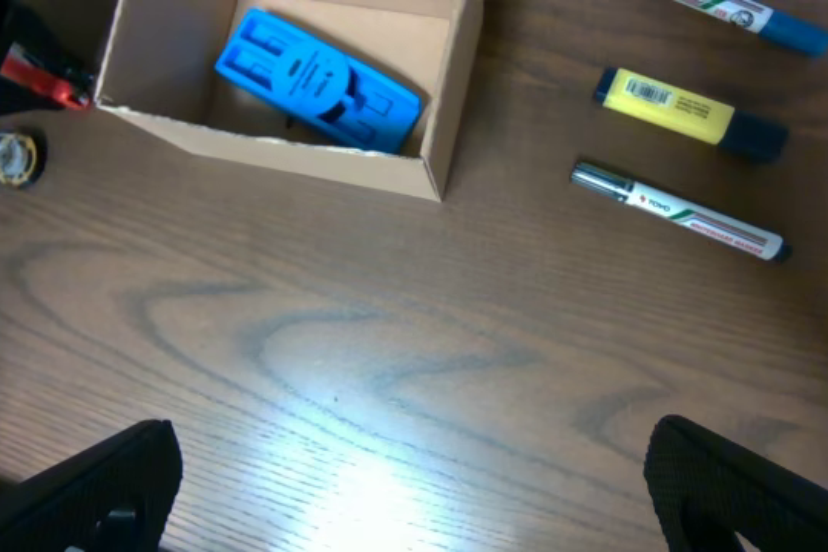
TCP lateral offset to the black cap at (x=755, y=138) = right: 8 inches
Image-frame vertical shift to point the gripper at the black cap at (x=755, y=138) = up
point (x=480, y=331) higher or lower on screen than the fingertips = higher
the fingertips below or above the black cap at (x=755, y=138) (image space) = below
